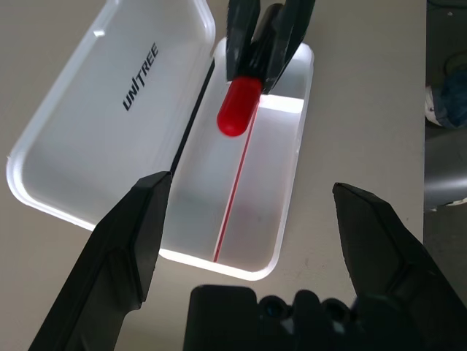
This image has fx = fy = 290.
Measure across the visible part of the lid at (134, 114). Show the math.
Real size ≈ 9.0 cm
Edges: (64, 69), (179, 143)
Apparent size = √((179 - 64)² + (143 - 69)²) = 137 px
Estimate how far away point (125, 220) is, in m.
0.087
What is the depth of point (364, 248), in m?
0.093
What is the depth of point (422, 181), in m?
0.206
